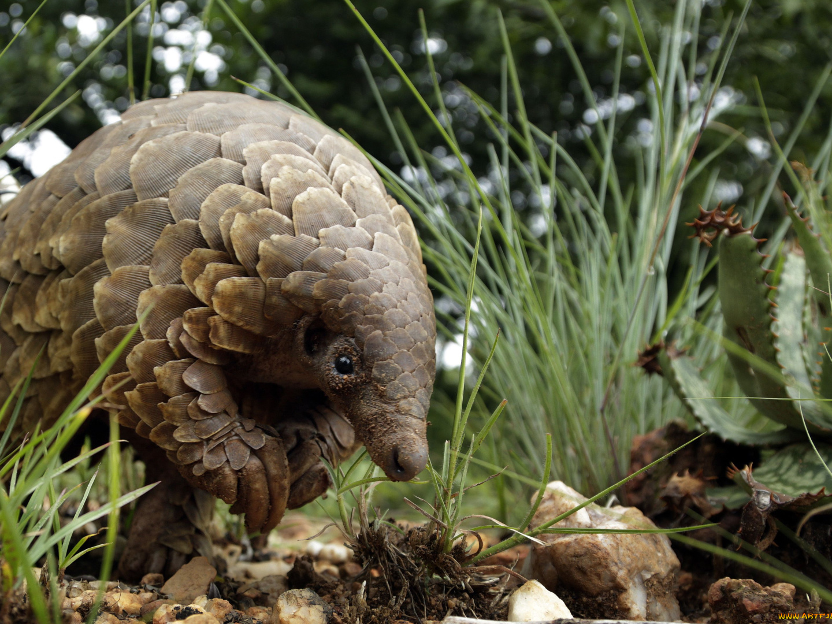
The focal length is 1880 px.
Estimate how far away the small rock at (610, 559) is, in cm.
83.2
